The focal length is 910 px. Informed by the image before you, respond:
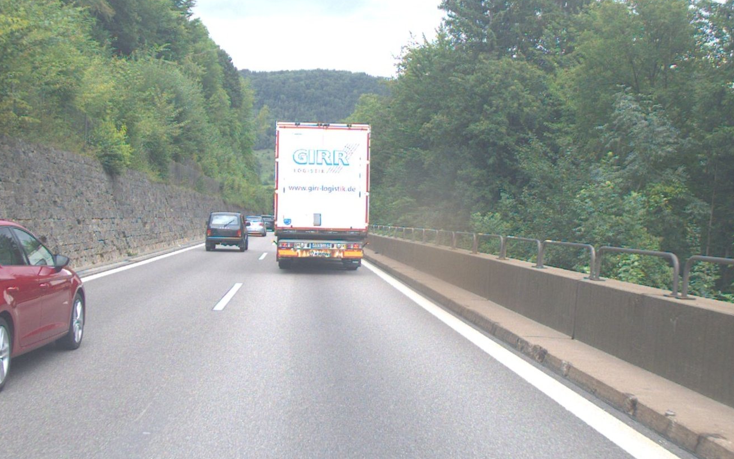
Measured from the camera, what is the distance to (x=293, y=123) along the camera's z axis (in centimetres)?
2367

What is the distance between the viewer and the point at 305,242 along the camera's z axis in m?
24.0

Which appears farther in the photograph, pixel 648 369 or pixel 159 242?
pixel 159 242

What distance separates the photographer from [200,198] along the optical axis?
58.9m

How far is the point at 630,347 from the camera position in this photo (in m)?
9.49

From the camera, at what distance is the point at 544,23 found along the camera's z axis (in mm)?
52294

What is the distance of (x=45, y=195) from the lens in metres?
22.4

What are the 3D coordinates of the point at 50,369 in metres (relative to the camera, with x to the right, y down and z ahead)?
(-3.10, 1.31, 8.82)

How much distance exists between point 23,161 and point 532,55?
3736cm

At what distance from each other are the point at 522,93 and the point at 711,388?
39172 millimetres

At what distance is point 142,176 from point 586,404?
1267 inches

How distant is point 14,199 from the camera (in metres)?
19.7

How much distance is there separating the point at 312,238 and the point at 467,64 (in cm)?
2724

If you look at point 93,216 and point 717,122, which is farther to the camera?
point 717,122

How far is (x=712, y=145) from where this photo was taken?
28767mm

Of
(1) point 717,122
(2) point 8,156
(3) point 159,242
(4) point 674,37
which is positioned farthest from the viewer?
(3) point 159,242

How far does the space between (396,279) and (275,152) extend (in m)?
4.42

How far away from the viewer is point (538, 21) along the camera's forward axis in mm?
52034

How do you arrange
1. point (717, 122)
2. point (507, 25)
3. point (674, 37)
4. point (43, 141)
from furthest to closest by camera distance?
1. point (507, 25)
2. point (674, 37)
3. point (717, 122)
4. point (43, 141)

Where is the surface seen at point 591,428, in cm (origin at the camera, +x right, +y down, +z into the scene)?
(167, 141, 685)

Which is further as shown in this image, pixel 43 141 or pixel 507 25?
pixel 507 25

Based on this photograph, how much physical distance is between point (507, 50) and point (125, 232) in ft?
98.8

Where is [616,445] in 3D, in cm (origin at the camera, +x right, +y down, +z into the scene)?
(172, 141, 632)
